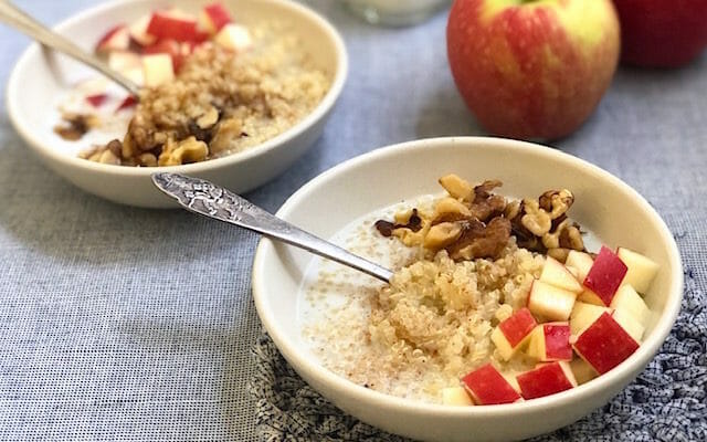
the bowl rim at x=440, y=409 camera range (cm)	44.0
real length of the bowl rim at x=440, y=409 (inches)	5.7
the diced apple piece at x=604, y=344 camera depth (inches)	18.4
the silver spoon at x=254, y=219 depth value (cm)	51.9
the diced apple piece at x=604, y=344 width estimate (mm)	19
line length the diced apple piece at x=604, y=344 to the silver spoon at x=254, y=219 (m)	0.142
